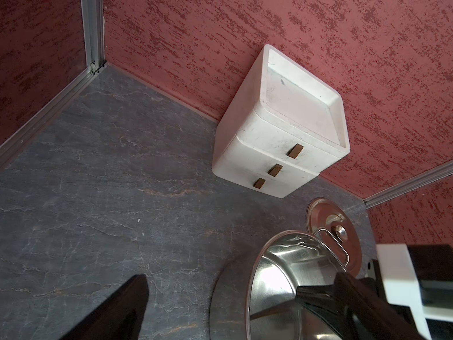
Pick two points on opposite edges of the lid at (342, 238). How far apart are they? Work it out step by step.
Actual size ≈ 26.2 cm
Edge pixels: (309, 204), (361, 258)
Size in pixels = sqrt((361 - 309)^2 + (258 - 204)^2) = 75 px
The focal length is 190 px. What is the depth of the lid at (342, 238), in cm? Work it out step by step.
Distance from the camera = focal length * actual size / size in pixels = 190 * 26.2 / 75 = 66.4 cm
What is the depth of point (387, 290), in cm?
14.1
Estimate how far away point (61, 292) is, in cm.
30.7
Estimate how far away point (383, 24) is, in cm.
43.6
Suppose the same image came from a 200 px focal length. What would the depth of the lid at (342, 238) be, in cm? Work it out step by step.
Distance from the camera = focal length * actual size / size in pixels = 200 * 26.2 / 75 = 69.9 cm
